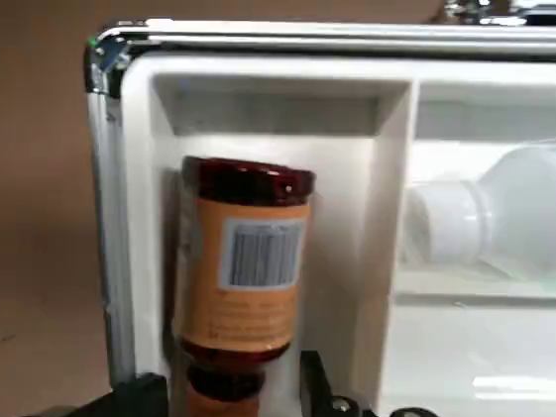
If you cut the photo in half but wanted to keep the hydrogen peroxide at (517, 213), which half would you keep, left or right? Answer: right
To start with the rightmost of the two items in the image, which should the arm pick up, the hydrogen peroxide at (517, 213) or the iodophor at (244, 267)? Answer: the hydrogen peroxide
